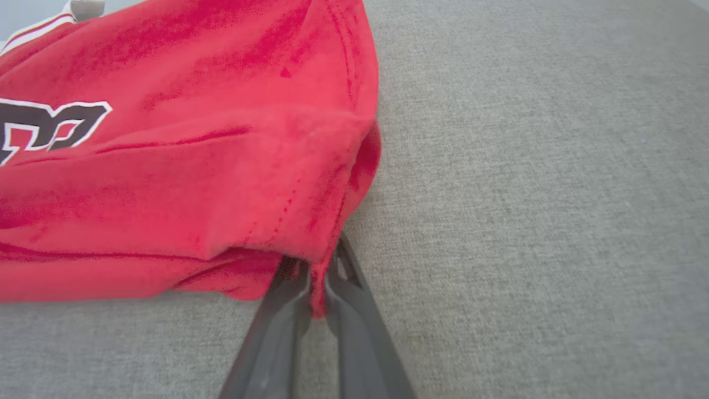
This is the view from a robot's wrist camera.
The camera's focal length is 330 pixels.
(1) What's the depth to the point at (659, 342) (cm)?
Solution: ~10.0cm
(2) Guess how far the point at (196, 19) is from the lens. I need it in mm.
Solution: ~190mm
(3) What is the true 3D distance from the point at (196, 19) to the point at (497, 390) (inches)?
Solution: ~9.0in
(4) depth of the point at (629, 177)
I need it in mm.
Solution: ~139mm
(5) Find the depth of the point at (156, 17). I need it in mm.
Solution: ~186mm
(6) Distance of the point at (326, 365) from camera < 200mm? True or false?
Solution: true
